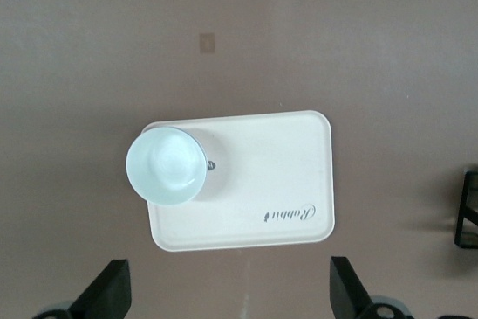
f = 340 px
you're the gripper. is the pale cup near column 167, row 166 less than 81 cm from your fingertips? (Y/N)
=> Y
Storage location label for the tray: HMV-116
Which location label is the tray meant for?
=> HMV-116
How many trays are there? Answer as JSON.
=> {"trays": 1}
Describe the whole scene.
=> A pale, round cup sits on the left side of a white rectangular tray with rounded corners. The tray rests on a plain brownish-grey surface and has dark script lettering near one corner. Black gripper fingers show at the bottom edge, and a black object is partly visible at the right.
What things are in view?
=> A white tray, a pale cup, black gripper fingers and a partly visible black object on a brownish-grey surface.
